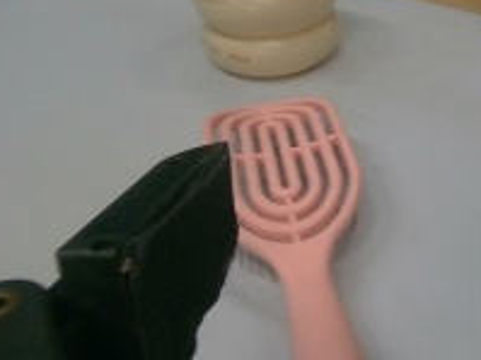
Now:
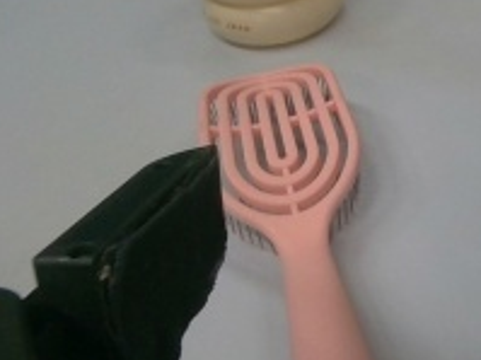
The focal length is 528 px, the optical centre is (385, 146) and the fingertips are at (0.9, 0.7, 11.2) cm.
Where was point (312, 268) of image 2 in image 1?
[314, 293]
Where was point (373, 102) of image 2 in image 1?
[368, 137]
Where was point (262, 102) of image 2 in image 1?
[264, 132]
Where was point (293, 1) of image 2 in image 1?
[293, 36]
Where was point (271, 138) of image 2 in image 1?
[274, 168]
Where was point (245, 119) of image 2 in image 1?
[248, 148]
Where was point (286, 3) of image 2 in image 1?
[286, 38]
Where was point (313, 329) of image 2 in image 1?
[318, 356]
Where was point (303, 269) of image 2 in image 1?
[305, 294]
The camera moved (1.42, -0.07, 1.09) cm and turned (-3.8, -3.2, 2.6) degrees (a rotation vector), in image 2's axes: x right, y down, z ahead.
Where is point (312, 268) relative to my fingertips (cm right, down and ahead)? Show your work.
Same point in image 1: (314, 293)
Lens distortion: small
With the camera's turn undone = (314, 293) rotated by (3.8, 3.2, -2.6) degrees = (351, 258)
Disparity in x = 351 − 312 = 39 px
Pixels from centre = 351 − 385 = -34 px
Depth = (focal length × move right − pixels from centre × move ahead) ÷ disparity = (528 × 1.42 − (-34) × 1.09) ÷ 39 = (749.76 − (-37.06)) ÷ 39 = 786.82 ÷ 39 = 20.2 cm
Right of the camera = (x − centre x) × depth ÷ focal length = (312 − 385) × 20.2 ÷ 528 = -2.8 cm
Down from the camera = (y − centre y) × depth ÷ focal length = (268 − 146) × 20.2 ÷ 528 = 4.7 cm
From the fingertips = (right, down, depth) − fingertips = (-2.8, 4.7, 20.2) − (0.9, 0.7, 11.2) = (-3.7, 4.0, 9.0) cm
Between the fingers? no
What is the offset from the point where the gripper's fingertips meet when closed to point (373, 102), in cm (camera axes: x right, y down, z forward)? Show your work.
Same point in image 1: (368, 137)
Lens distortion: small
With the camera's turn undone = (368, 137) rotated by (3.8, 3.2, -2.6) degrees = (396, 102)
Disparity in x = 396 − 373 = 23 px
Pixels from centre = 396 − 385 = 11 px
Depth = (focal length × move right − pixels from centre × move ahead) ÷ disparity = (528 × 1.42 − 11 × 1.09) ÷ 23 = (749.76 − 11.99) ÷ 23 = 737.77 ÷ 23 = 32.1 cm
Right of the camera = (x − centre x) × depth ÷ focal length = (373 − 385) × 32.1 ÷ 528 = -0.7 cm
Down from the camera = (y − centre y) × depth ÷ focal length = (102 − 146) × 32.1 ÷ 528 = -2.7 cm
From the fingertips = (right, down, depth) − fingertips = (-0.7, -2.7, 32.1) − (0.9, 0.7, 11.2) = (-1.6, -3.4, 20.9) cm
Between the fingers? no
